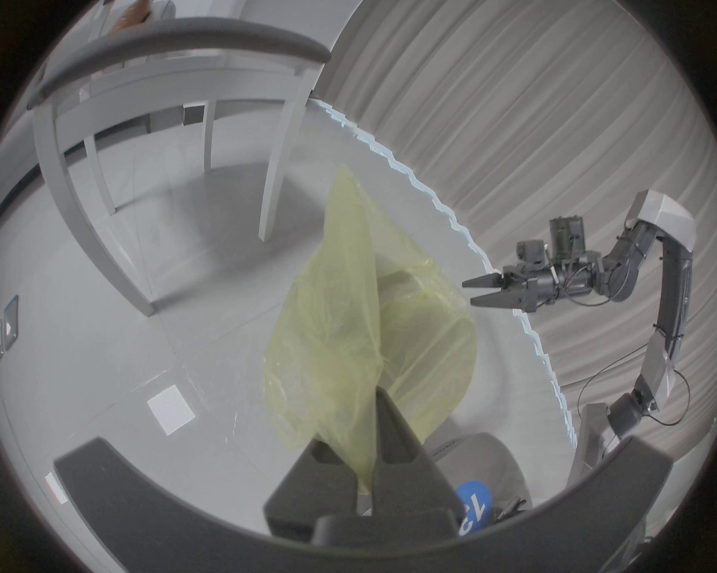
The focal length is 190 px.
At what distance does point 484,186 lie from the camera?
1.01m

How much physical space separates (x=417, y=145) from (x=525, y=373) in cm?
161.9

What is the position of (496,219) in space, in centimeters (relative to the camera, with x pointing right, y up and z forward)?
(87.5, 43.8, 104.4)

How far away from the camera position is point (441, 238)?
100.2cm

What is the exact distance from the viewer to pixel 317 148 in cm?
88.0

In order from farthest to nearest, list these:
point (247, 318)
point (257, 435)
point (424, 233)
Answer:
point (424, 233) → point (247, 318) → point (257, 435)

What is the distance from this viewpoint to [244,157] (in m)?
0.60

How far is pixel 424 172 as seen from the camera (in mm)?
1195

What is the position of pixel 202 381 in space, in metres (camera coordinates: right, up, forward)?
(-0.296, -0.176, 0.277)

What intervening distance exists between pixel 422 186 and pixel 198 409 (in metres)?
1.57

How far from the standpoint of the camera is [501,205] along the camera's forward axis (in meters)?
0.98

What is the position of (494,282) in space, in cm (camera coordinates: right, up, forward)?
(24.2, 0.8, 30.6)

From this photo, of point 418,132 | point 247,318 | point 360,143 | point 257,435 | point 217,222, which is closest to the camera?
point 257,435

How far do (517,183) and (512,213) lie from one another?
0.612 ft

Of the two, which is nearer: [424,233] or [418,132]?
[424,233]

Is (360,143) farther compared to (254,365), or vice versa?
(360,143)

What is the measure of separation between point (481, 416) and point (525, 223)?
1100mm

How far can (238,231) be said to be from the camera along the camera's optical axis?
17.97 inches

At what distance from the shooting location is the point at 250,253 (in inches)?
17.61

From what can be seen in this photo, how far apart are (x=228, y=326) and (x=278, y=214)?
1.205 feet

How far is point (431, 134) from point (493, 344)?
1346mm

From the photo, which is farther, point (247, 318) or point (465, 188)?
point (465, 188)

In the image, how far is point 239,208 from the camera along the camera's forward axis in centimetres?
48.8
